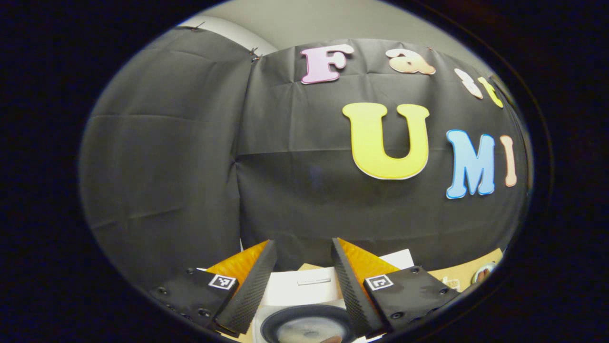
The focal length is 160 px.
Do you think the spot at (240, 248) or the spot at (411, 81) is closer to the camera?
Answer: spot at (411, 81)
Do you think the spot at (298, 228) or the spot at (189, 202) is closer to the camera?
Answer: spot at (189, 202)
Do you think the spot at (225, 267) or the spot at (346, 223) is closer to the camera?
Answer: spot at (225, 267)
Work out how far the spot at (240, 248) is from the spot at (298, 228). (in cm)
Answer: 40
How much distance separates the camera from the spot at (293, 93)? (in cm)
Answer: 67
